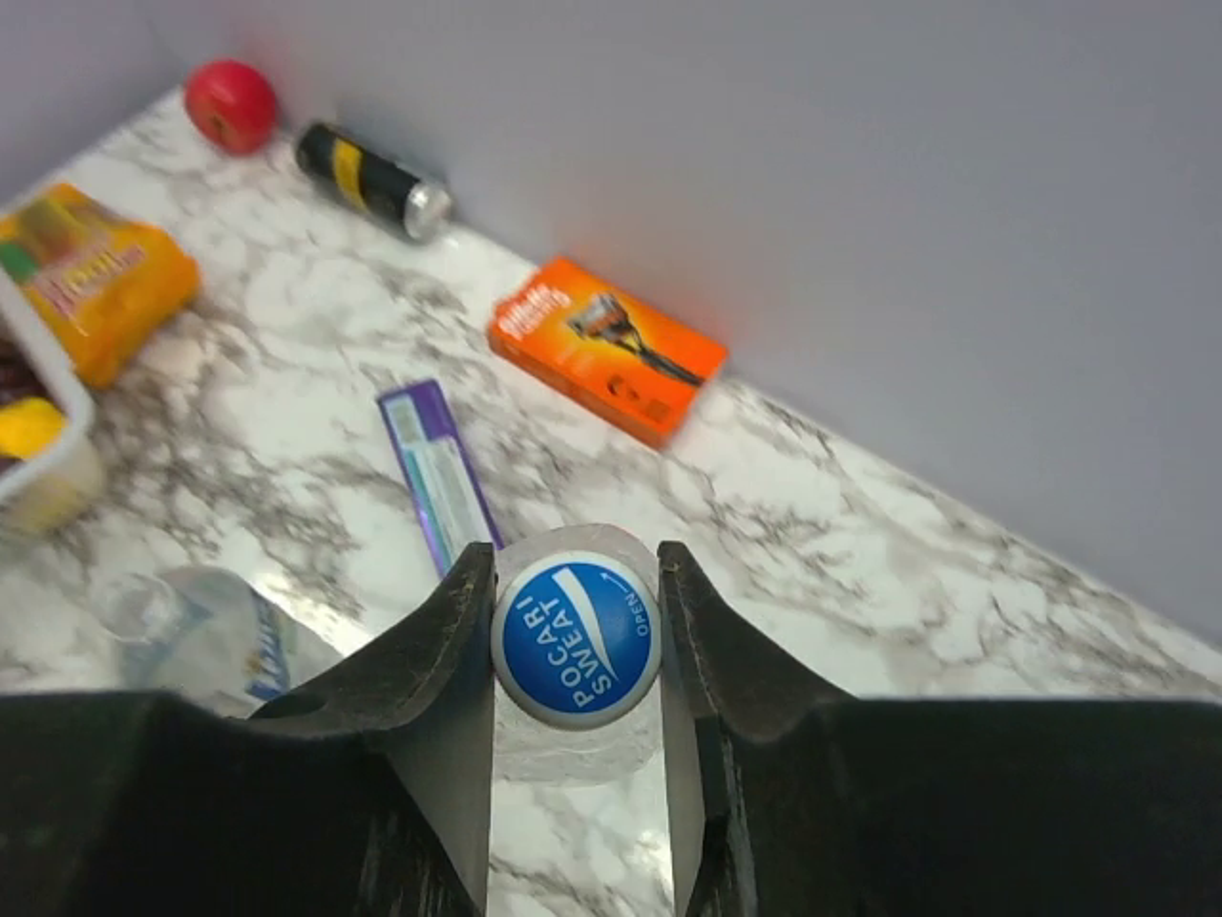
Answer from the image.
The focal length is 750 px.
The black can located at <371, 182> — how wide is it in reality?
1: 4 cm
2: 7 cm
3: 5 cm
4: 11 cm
3
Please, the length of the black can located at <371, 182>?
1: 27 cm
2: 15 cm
2
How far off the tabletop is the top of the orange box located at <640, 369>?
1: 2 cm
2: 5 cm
1
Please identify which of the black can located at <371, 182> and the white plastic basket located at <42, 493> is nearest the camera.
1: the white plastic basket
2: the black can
1
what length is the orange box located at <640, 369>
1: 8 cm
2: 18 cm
2
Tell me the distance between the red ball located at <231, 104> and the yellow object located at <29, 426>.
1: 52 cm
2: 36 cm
2
